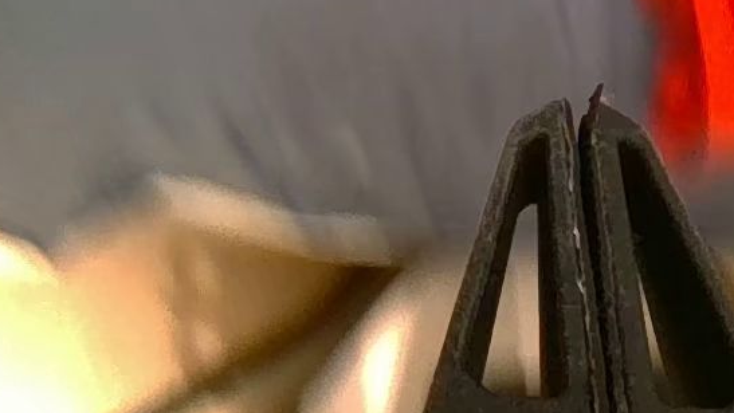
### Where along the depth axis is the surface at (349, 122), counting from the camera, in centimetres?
About 39.0 cm.

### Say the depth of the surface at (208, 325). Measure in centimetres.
About 83.2 cm.

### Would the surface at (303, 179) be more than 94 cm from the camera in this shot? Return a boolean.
False

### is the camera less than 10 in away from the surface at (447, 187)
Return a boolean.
False

